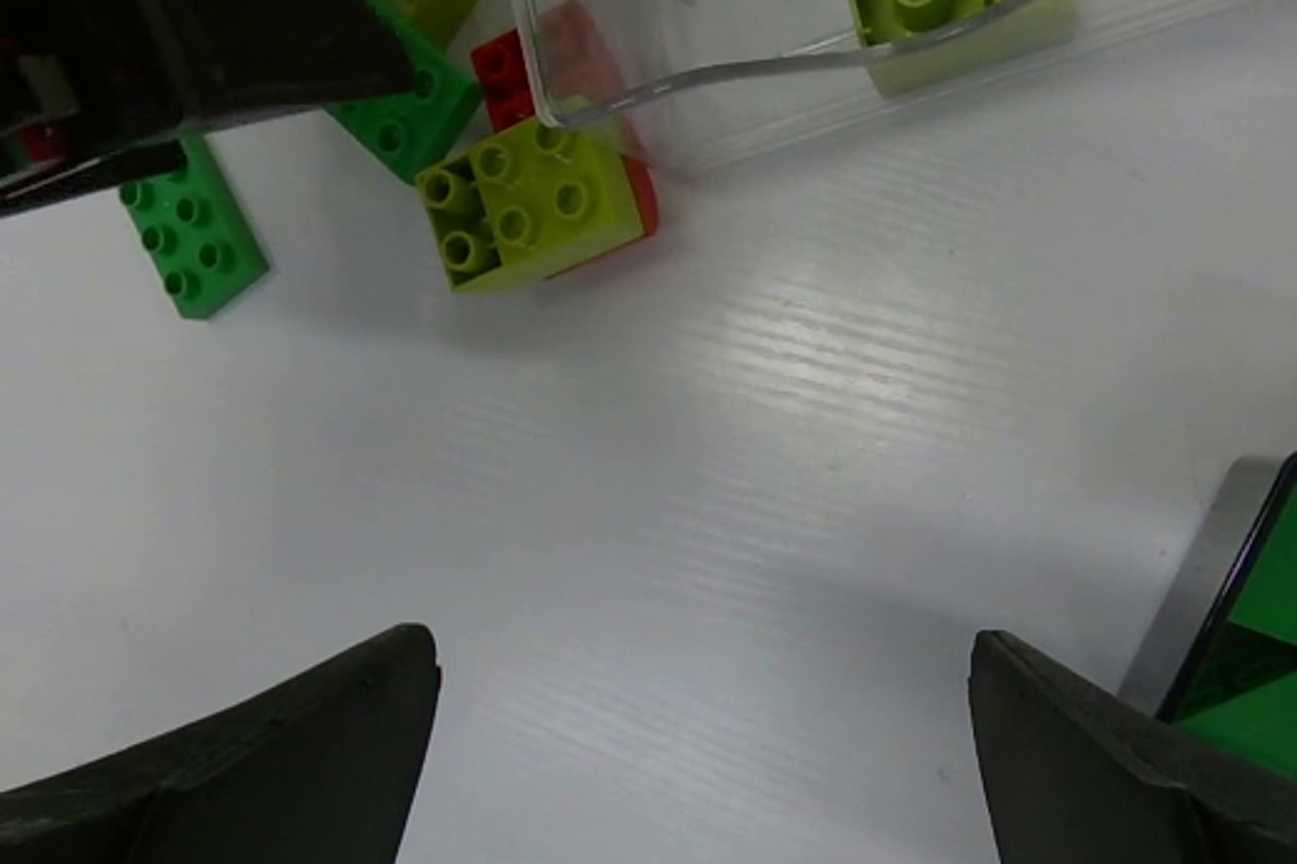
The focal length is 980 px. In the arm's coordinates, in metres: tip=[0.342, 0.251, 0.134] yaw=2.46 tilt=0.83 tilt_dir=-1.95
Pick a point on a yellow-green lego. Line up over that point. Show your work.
Yellow-green lego: pixel (533, 202)
Spot straight below the gripper: (856, 562)
Gap right in the image ≈ -0.071 m
Gap up in the image ≈ 0.089 m
Image right, in the arm's axes = (cos(yaw), sin(yaw)) = (cos(2.46), sin(2.46)) = (-0.777, 0.630)
Image up, in the arm's axes = (-sin(yaw), cos(yaw)) = (-0.630, -0.777)
Move = gap right · image right + gap up · image up = -0.071 · (-0.777, 0.630) + 0.089 · (-0.630, -0.777) = (-0.001, -0.114) m
Target = tip + move = (0.342, 0.251) + (-0.001, -0.114) = (0.341, 0.137) m
Length of the move = √((-0.001)² + (-0.114)²) = 0.114 m
Already lined up (within 0.02 m)? 0.114 ≥ 0.02, so no
